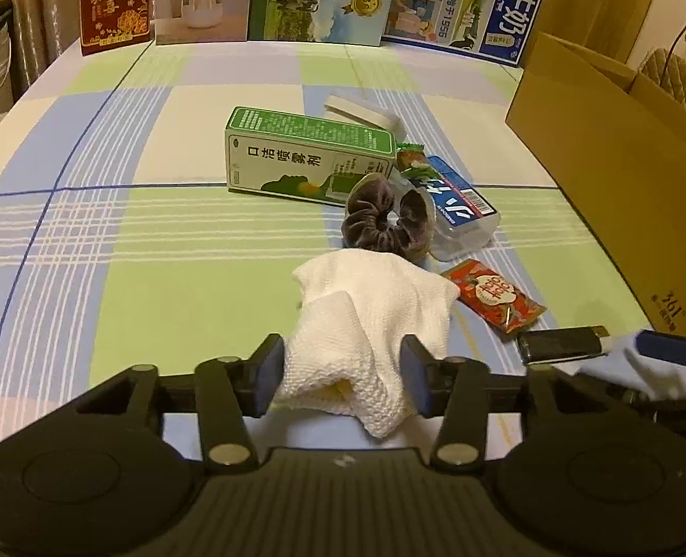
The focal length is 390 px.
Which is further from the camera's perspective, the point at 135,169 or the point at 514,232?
the point at 514,232

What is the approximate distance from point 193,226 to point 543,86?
0.376 m

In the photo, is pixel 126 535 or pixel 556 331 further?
pixel 556 331

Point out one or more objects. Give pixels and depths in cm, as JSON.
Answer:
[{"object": "blue label", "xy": [459, 215], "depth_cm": 25.4}, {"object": "brown scrunchie", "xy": [386, 225], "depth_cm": 23.8}, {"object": "green carton", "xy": [302, 163], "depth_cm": 25.4}, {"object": "red snack packet", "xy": [496, 296], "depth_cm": 23.0}, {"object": "lighter", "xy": [564, 343], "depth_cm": 22.3}, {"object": "white knitted cloth", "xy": [370, 324], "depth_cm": 16.6}]

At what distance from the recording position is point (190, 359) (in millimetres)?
191

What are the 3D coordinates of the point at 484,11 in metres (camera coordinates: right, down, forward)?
(0.237, -0.439, 0.507)

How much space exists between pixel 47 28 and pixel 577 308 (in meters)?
1.683

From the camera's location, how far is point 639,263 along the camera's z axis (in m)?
0.266

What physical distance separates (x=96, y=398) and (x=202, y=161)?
0.254 metres

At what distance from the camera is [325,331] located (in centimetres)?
15.2

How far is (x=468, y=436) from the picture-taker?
0.223ft

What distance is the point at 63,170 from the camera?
25.8cm

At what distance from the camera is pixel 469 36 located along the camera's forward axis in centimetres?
54.4

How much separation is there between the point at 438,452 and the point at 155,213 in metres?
0.249

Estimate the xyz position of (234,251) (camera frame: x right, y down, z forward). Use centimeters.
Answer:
(-6.9, -1.6, 24.1)

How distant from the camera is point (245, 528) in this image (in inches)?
1.82

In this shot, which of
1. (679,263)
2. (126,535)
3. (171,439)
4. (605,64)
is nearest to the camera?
(126,535)

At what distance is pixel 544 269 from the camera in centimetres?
27.8
